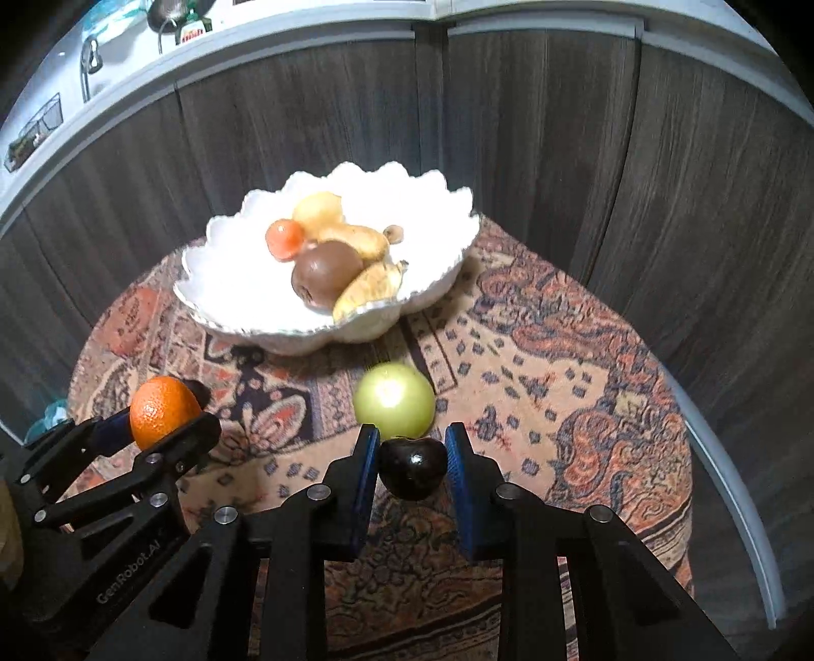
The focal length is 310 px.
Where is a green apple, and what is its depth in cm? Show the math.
Location: (394, 401)
Edge pixels: (353, 402), (435, 398)
Apparent size = √((435 - 353)² + (402 - 398)²) = 82 px
Actual size ≈ 4.7 cm
Depth = focal length · actual size / apparent size = 310 · 4.7 / 82 = 17.8 cm
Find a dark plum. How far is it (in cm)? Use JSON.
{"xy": [412, 467], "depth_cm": 10.7}
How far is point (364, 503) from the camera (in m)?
0.078
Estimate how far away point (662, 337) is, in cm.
25.4
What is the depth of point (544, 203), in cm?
34.7
